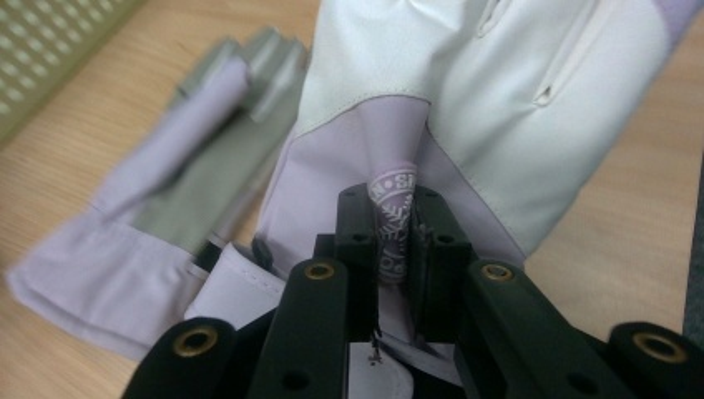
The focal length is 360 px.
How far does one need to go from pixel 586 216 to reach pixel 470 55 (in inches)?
6.14

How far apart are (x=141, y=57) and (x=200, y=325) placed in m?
0.369

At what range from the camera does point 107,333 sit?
0.638 ft

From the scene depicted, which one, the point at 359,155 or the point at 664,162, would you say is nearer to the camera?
the point at 359,155

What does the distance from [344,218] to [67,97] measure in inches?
14.88

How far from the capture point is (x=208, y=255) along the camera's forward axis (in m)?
0.214

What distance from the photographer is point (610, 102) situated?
0.308 feet

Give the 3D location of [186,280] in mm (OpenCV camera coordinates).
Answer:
(-94, 46, 205)

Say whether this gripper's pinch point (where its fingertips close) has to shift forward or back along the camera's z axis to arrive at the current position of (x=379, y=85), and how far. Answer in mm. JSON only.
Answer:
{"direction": "back", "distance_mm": 18}

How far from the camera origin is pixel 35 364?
8.94 inches

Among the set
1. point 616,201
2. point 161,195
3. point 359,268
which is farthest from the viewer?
point 161,195

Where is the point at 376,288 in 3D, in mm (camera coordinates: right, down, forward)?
(5, 20, 81)

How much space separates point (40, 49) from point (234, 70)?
23.3cm

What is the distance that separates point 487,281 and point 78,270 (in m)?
0.238

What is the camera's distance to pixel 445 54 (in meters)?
0.095

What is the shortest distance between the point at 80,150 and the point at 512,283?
35.5 centimetres

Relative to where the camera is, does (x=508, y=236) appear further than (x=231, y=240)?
No

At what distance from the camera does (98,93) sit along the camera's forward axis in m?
0.331

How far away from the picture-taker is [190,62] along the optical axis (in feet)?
1.076

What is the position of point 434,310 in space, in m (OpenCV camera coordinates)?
(0.018, 0.024, 0.079)

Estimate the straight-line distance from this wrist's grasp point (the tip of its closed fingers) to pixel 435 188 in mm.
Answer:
21

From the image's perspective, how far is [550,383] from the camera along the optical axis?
4.6 centimetres

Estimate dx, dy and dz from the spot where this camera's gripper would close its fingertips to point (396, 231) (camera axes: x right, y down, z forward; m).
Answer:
(0.003, 0.002, -0.017)

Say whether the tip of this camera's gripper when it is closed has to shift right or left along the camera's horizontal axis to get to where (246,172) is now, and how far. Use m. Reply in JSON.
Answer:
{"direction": "left", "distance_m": 0.076}

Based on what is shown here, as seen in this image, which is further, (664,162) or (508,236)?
(664,162)

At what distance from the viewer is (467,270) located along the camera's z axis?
74mm

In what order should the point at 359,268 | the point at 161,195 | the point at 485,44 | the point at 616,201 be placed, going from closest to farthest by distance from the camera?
the point at 359,268
the point at 485,44
the point at 616,201
the point at 161,195
